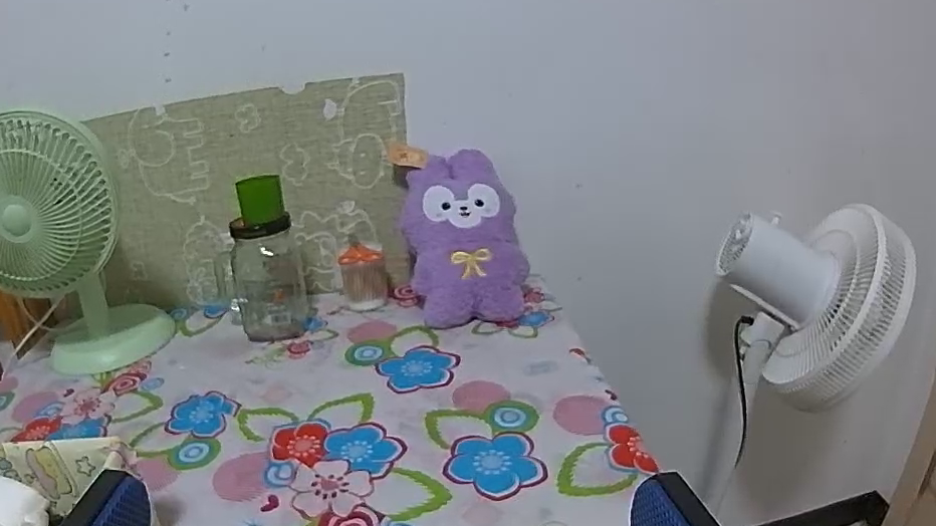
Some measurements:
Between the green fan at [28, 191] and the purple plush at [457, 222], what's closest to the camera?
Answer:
It's the green fan.
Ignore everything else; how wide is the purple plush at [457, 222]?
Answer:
About 12.6 cm.
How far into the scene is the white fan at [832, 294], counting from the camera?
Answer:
About 63.6 cm from the camera.
